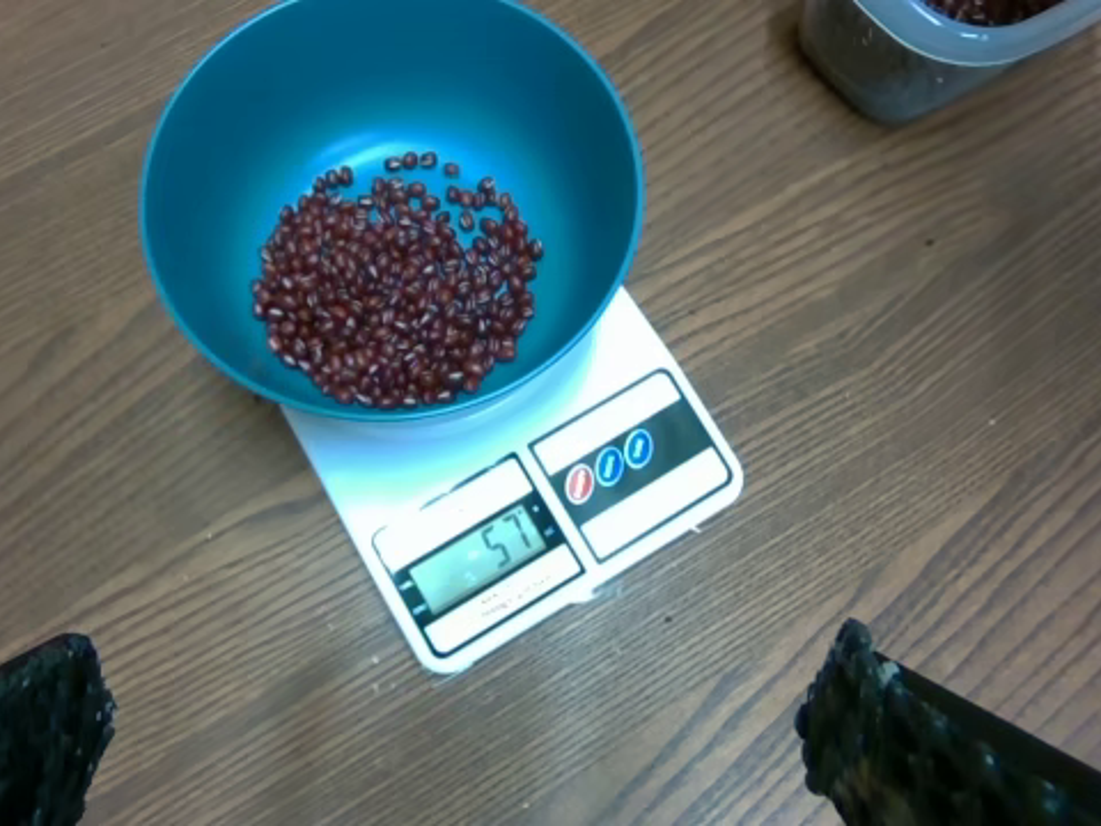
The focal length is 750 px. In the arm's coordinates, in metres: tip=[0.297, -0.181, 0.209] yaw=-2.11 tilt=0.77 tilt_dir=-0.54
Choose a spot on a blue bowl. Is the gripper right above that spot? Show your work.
Blue bowl: pixel (400, 92)
Spot straight below the gripper: (468, 664)
Offset right in the picture ~ -0.028 m
Offset up in the picture ~ 0.221 m
Picture right, in the arm's axes = (cos(yaw), sin(yaw)) = (cos(-2.11), sin(-2.11)) = (-0.513, -0.858)
Picture up, in the arm's axes = (-sin(yaw), cos(yaw)) = (0.858, -0.513)
Move = offset right * picture right + offset up * picture up = -0.028 * (-0.513, -0.858) + 0.221 * (0.858, -0.513) = (0.204, -0.089) m
Goal = tip + move = (0.297, -0.181) + (0.204, -0.089) = (0.501, -0.270) m
Length of the move = sqrt(0.204**2 + (-0.089)**2) = 0.223 m
Lined up (within 0.02 m)? 0.223 >= 0.02, so no
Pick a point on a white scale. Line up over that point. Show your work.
White scale: pixel (654, 448)
Spot straight below the gripper: (468, 664)
Offset right in the picture ~ 0.077 m
Offset up in the picture ~ 0.084 m
Picture right, in the arm's axes = (cos(yaw), sin(yaw)) = (cos(-2.11), sin(-2.11)) = (-0.513, -0.858)
Picture up, in the arm's axes = (-sin(yaw), cos(yaw)) = (0.858, -0.513)
Move = offset right * picture right + offset up * picture up = 0.077 * (-0.513, -0.858) + 0.084 * (0.858, -0.513) = (0.033, -0.109) m
Goal = tip + move = (0.297, -0.181) + (0.033, -0.109) = (0.330, -0.290) m
Length of the move = sqrt(0.033**2 + (-0.109)**2) = 0.114 m
Already lined up (within 0.02 m)? 0.114 >= 0.02, so no
